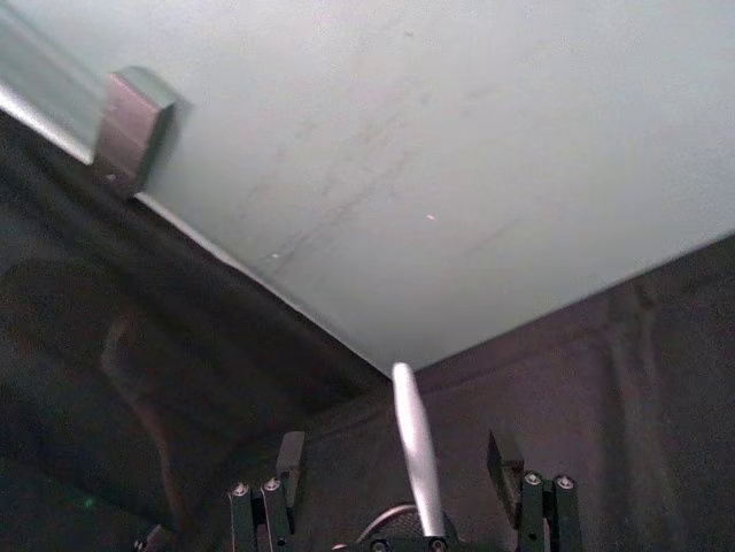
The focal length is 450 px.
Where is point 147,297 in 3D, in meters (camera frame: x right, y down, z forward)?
(-0.447, 0.042, 0.919)

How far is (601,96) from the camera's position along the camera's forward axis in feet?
1.807

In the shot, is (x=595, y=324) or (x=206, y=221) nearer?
(x=595, y=324)

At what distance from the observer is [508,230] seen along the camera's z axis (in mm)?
719

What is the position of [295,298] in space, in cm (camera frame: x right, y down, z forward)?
(-15.9, 4.8, 101.0)

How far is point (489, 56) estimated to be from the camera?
560mm

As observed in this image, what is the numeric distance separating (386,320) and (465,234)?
29.3 centimetres

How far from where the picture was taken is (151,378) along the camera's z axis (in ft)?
2.974

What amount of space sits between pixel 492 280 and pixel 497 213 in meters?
0.140

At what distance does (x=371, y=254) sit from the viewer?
84.6 cm

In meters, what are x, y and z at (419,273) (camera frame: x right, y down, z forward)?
(0.098, -0.007, 0.840)

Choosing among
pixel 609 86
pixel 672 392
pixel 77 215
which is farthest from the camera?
pixel 77 215

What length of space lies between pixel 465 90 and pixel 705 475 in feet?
1.667

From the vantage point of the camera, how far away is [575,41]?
52.1cm

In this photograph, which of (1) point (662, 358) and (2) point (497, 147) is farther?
(2) point (497, 147)

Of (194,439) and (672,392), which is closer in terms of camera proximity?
(672,392)

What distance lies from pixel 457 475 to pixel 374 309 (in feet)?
1.928

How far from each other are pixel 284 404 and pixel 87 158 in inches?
25.56

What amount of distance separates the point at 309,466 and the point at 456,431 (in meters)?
0.265

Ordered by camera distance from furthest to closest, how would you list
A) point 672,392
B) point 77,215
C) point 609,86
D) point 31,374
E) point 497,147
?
point 77,215 > point 31,374 > point 497,147 > point 609,86 > point 672,392

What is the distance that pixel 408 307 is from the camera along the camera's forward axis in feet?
2.995

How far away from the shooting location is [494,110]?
0.602 meters

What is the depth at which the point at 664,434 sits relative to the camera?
0.839 feet
